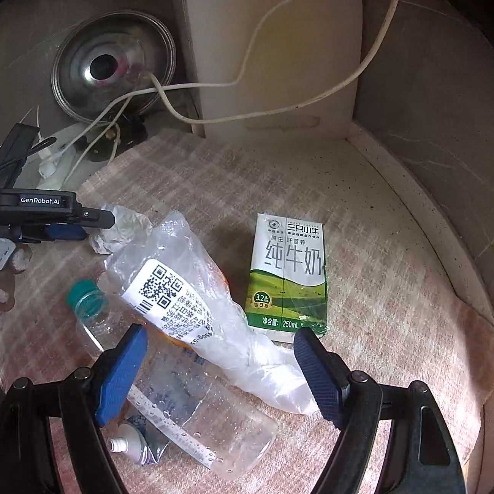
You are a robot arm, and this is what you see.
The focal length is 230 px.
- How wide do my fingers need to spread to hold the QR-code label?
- 0.021 metres
